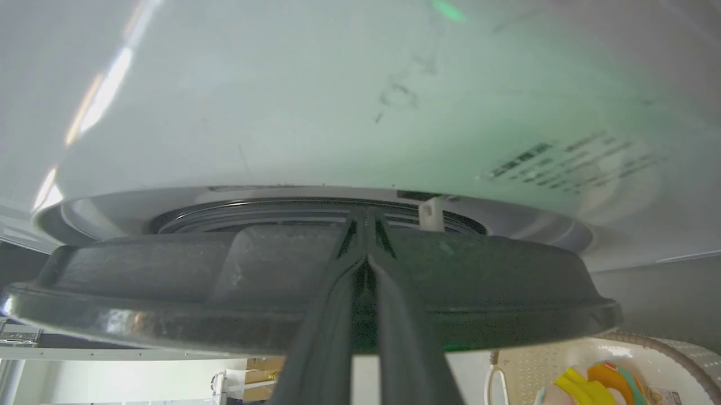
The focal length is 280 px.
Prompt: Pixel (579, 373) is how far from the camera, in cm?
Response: 39.8 centimeters

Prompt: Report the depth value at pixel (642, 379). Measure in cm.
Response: 37.4 centimeters

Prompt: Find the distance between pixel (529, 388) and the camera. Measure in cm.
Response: 45.6 centimeters

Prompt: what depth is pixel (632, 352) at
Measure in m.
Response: 0.392 meters

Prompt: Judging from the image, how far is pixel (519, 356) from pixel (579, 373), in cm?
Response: 9.0 centimeters

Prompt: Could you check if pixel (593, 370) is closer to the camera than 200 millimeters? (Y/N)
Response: N

